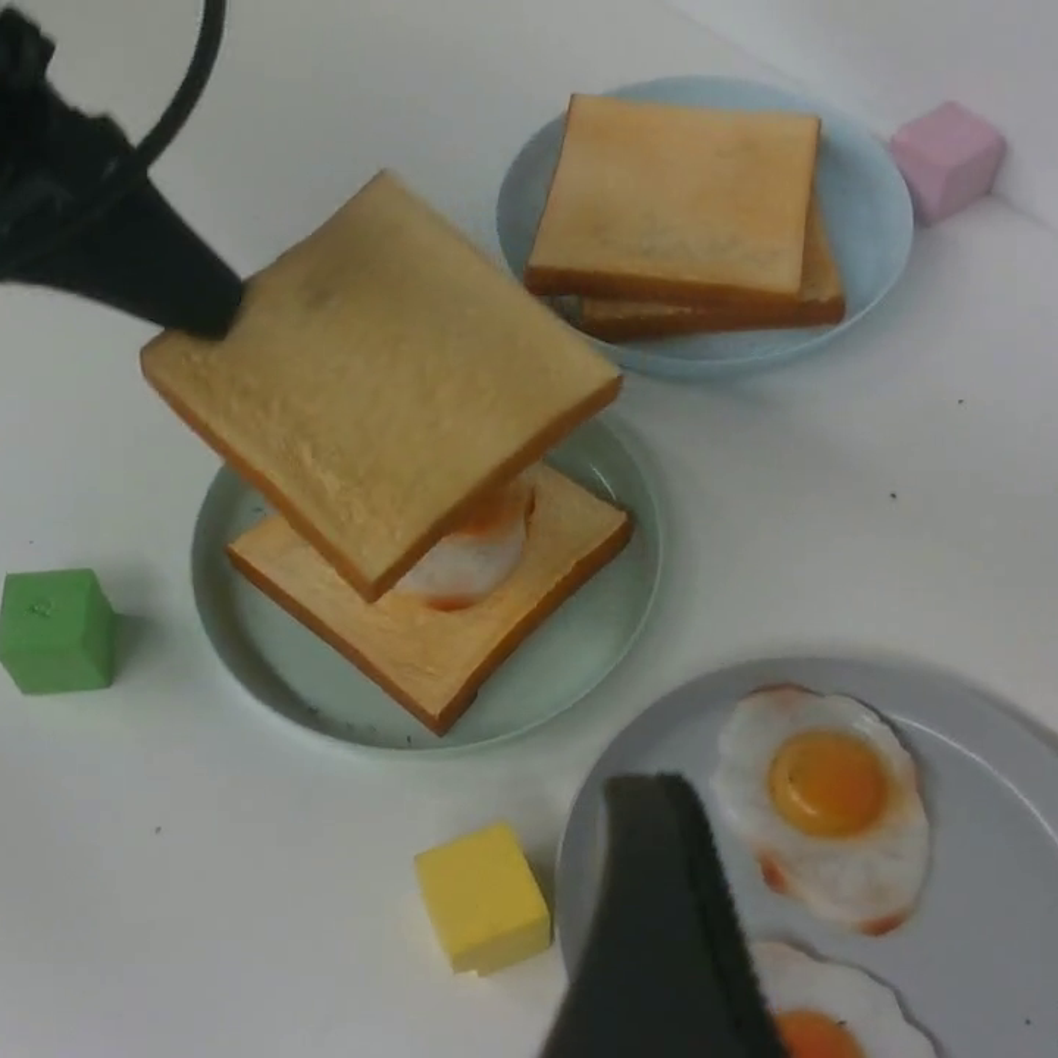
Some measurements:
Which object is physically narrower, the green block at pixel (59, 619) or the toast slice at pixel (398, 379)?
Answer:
The green block.
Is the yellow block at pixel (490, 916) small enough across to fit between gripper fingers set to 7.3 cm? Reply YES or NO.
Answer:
YES.
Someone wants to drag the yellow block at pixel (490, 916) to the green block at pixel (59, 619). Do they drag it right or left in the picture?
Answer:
Left.
